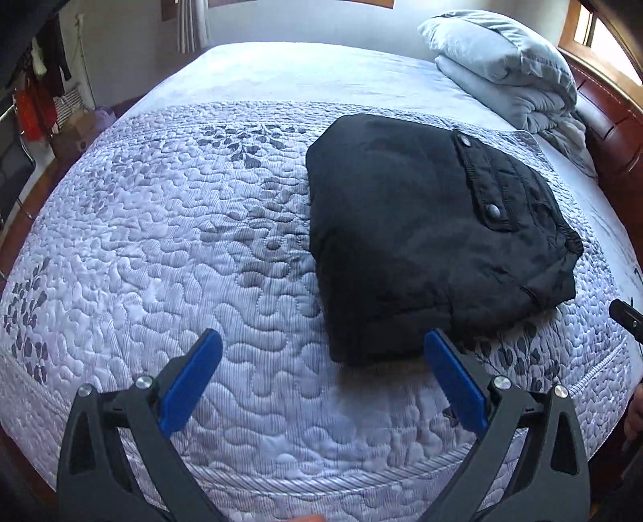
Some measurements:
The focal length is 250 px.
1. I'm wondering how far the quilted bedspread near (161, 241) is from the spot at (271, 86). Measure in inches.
Approx. 20.8 inches.
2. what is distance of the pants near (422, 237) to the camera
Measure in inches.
Approx. 6.0 inches.
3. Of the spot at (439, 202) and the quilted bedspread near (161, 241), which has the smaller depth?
The spot at (439, 202).
